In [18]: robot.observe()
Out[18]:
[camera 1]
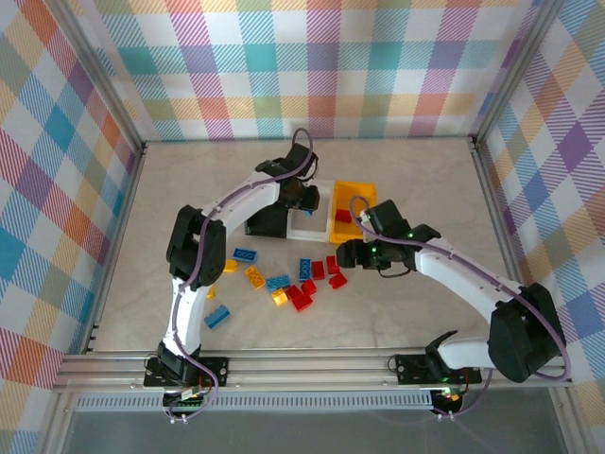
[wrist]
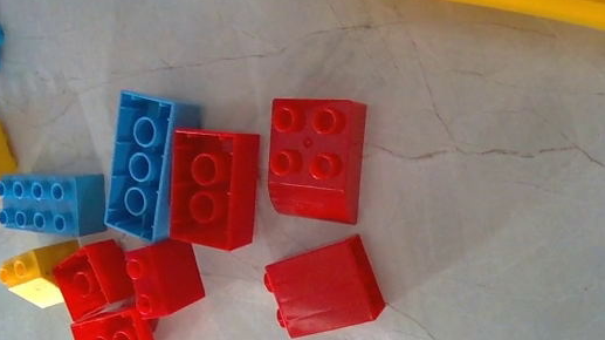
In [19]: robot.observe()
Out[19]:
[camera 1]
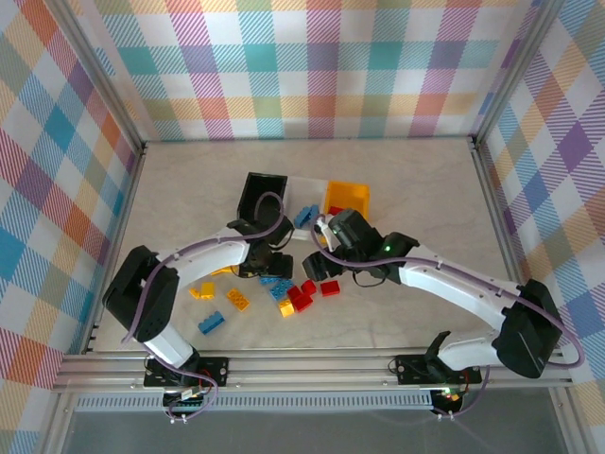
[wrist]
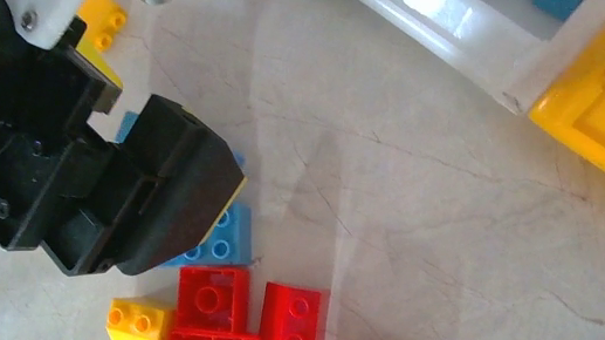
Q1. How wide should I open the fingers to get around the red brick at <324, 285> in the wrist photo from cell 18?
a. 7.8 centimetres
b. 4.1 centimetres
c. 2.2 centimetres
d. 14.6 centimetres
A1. b

